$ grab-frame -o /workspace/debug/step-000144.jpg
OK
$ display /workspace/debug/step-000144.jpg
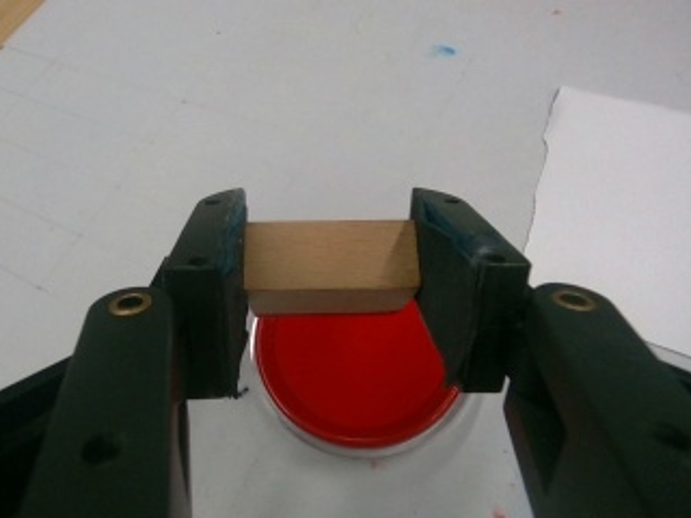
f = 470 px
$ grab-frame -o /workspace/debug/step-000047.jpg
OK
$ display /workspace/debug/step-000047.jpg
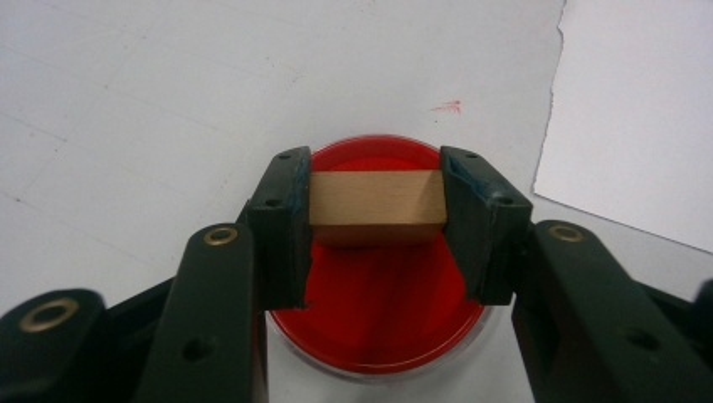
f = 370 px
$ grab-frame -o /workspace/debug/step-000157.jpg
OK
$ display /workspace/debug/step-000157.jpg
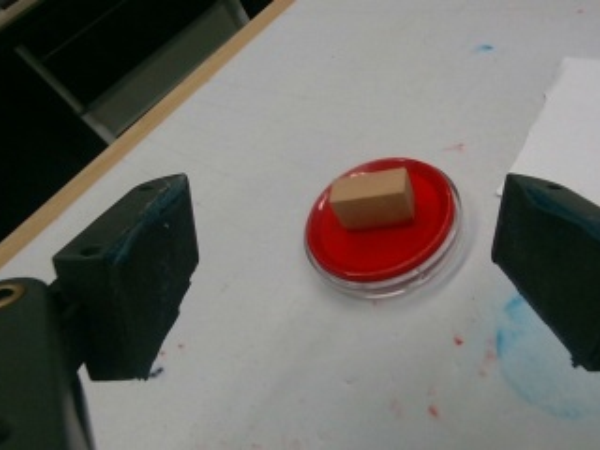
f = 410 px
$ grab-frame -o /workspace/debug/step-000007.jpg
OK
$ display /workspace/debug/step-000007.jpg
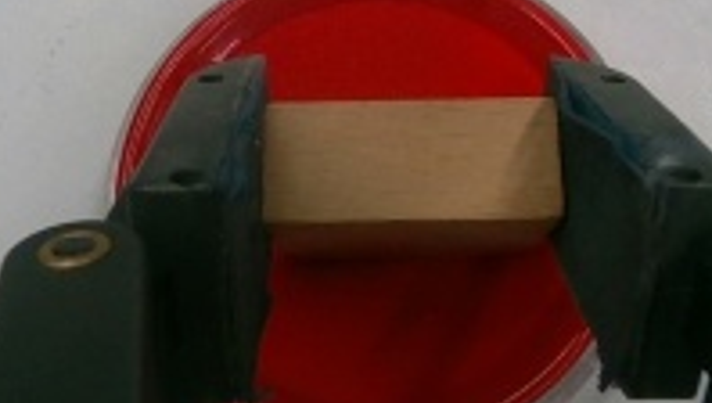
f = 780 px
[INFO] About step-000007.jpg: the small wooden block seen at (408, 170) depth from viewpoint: 8.7 centimetres
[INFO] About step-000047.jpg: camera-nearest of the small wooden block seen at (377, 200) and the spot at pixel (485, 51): The small wooden block seen at (377, 200)
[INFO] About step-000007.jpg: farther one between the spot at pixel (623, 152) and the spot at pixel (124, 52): The spot at pixel (124, 52)
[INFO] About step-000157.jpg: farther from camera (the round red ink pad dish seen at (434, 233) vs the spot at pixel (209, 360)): The spot at pixel (209, 360)
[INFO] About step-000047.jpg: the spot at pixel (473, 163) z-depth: 9.1 centimetres
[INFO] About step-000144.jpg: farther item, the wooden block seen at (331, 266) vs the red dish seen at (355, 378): The red dish
